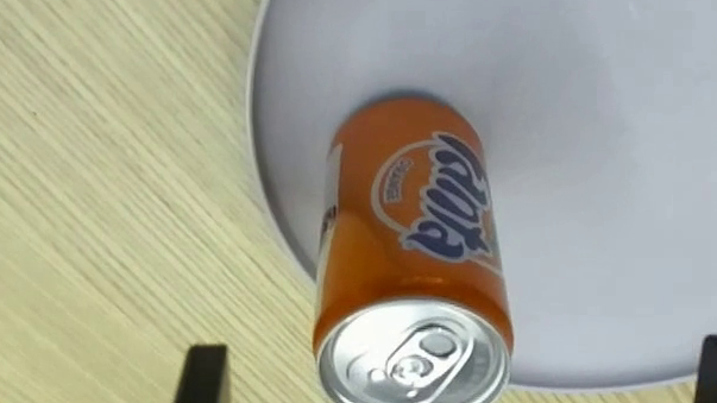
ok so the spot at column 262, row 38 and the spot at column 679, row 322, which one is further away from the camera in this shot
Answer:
spot at column 679, row 322
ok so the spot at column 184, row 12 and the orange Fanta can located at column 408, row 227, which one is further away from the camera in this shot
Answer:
spot at column 184, row 12
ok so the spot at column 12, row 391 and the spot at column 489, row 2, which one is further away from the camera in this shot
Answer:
spot at column 12, row 391
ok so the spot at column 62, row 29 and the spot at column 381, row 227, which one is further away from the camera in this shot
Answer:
spot at column 62, row 29
